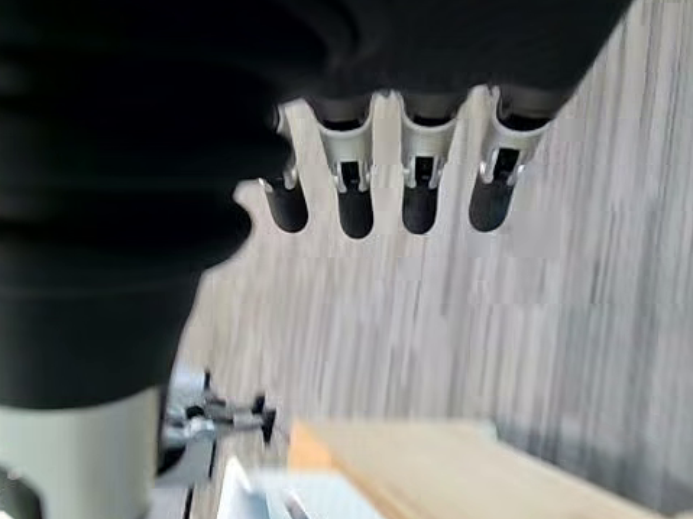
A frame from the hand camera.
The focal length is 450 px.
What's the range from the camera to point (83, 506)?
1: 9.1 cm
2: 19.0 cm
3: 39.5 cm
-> 2
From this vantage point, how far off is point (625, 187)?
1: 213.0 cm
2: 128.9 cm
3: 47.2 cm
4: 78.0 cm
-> 4
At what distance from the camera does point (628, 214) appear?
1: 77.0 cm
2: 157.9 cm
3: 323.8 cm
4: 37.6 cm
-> 1
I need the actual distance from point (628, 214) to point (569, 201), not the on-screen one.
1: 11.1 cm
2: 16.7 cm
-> 1
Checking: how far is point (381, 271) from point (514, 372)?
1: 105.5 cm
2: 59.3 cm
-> 2
